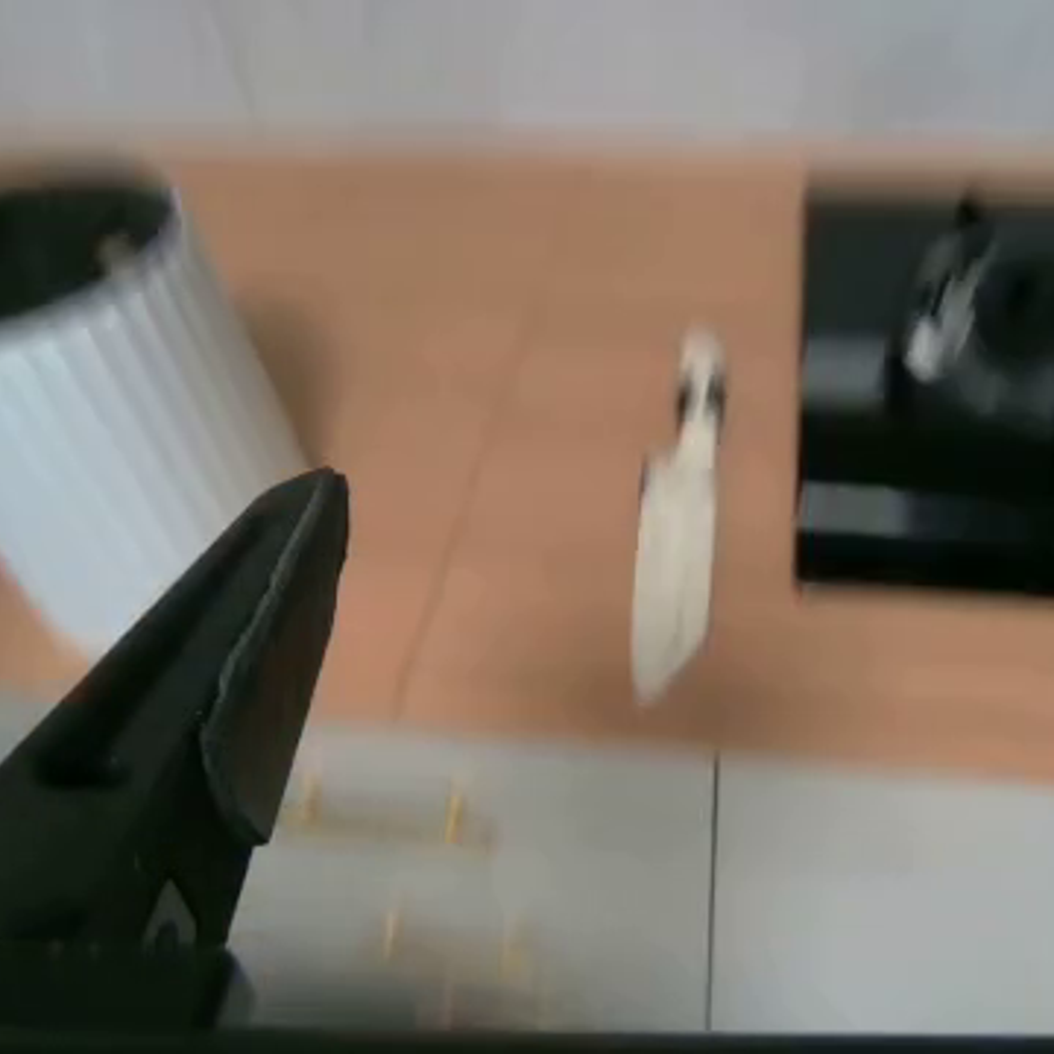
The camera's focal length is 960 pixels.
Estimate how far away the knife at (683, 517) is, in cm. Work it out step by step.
Real size: about 4.5 cm
Endpoints: (638, 513), (717, 520)
Apparent size = sqrt((717 - 638)^2 + (520 - 513)^2) = 79 px
Depth = focal length * real size / apparent size = 960 * 4.5 / 79 = 54.7 cm
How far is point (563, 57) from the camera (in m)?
0.83
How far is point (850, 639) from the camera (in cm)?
50.4
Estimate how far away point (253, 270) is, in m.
0.73
